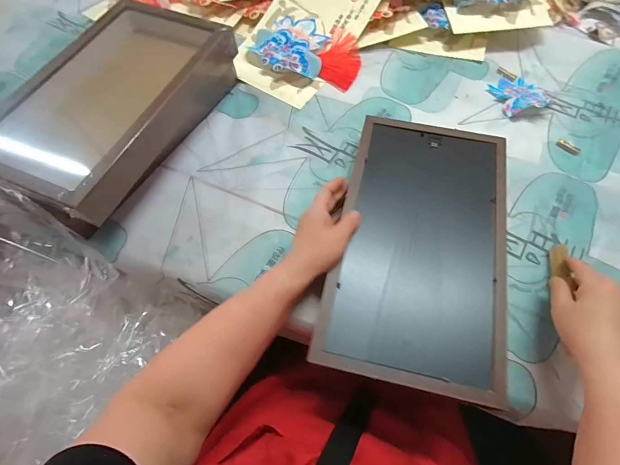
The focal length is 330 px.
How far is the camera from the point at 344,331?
35.4 cm

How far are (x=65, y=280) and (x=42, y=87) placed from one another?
26.5 cm

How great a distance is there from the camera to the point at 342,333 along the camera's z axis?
35.3 centimetres

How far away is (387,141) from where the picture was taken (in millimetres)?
462

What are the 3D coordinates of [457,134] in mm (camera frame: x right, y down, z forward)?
(212, -140, 468)

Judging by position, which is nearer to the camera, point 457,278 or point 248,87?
point 457,278

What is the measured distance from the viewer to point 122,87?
0.600 metres

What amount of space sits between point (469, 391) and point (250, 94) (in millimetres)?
533

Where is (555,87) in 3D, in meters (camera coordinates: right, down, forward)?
(0.430, -0.252, 0.566)

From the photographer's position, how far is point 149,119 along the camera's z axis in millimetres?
442

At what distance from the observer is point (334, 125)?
540 millimetres

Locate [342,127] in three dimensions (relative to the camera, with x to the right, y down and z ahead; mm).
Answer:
(53, -169, 541)

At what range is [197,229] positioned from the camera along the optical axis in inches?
18.36

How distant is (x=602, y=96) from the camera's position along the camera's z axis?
1.828ft

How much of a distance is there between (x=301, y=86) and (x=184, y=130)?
21.0cm

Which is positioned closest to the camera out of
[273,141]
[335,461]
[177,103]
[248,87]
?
[335,461]

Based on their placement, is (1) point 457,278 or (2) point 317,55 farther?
(2) point 317,55

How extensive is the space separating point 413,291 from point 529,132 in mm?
357

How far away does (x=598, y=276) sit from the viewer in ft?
1.069

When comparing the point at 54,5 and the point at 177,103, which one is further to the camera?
the point at 54,5

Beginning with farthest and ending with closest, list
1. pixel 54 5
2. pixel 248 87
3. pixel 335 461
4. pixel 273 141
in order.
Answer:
pixel 54 5 → pixel 248 87 → pixel 273 141 → pixel 335 461

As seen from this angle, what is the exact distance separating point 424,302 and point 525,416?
0.549 ft

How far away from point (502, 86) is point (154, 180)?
1.946 ft
